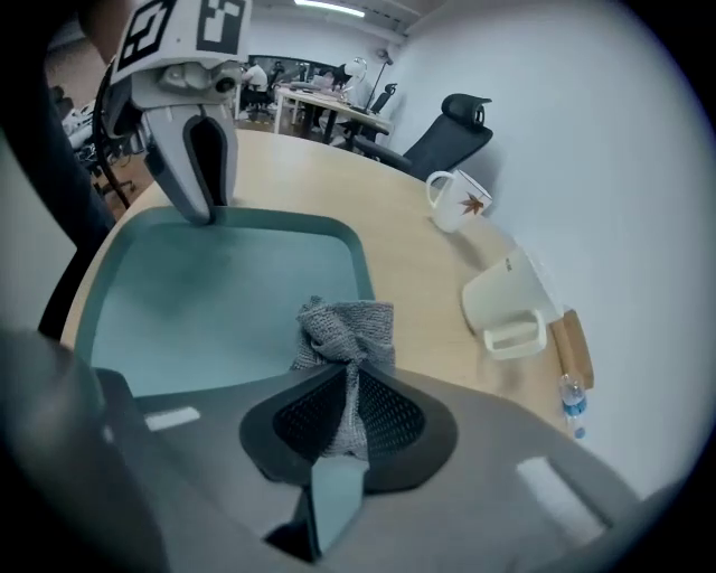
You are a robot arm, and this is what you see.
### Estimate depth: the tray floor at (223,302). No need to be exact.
107 millimetres.

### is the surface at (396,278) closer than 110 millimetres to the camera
No.

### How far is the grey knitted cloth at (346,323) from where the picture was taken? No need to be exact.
121 millimetres.

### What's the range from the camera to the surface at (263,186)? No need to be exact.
183 millimetres.

